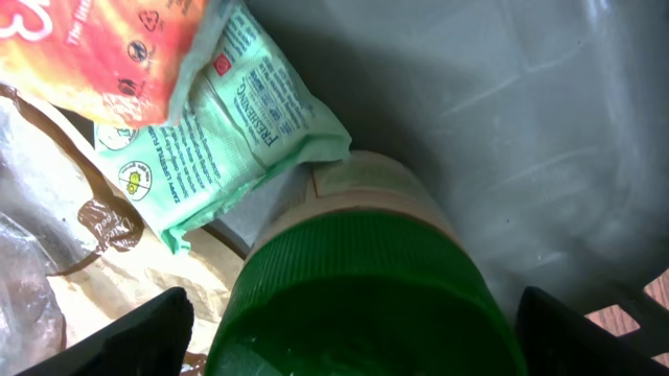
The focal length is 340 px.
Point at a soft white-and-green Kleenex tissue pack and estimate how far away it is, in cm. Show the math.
Position in the image: (256, 128)
Opposite edges: (136, 207), (297, 76)
Size in the image = √((297 - 136)² + (207 - 76)²) = 208 px
True size ≈ 6.7 cm
Depth = focal length · true size / size in the image = 340 · 6.7 / 208 = 11.0 cm
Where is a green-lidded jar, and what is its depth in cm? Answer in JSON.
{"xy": [361, 301], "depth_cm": 6.0}
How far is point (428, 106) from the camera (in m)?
0.128
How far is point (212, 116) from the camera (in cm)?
10.8
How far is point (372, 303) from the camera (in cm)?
6.0
